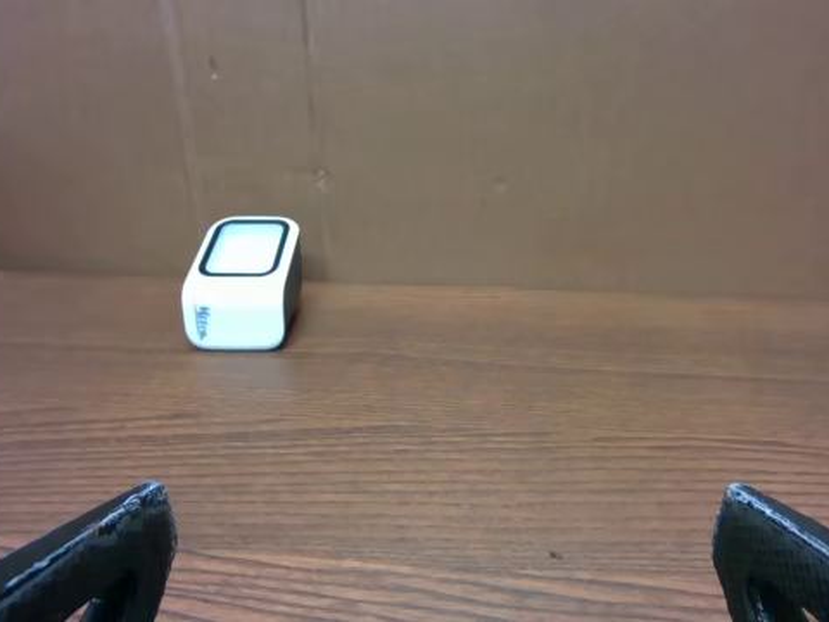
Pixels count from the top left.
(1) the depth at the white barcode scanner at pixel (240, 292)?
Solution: 48.6 centimetres.
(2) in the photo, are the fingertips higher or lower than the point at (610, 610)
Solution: Higher.
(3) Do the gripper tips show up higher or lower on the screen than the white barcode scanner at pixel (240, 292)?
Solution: Lower.
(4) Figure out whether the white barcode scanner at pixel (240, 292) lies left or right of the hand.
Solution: Left.
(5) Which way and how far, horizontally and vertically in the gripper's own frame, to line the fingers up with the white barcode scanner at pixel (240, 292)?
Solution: Left by 17.6 centimetres, down by 11.8 centimetres.
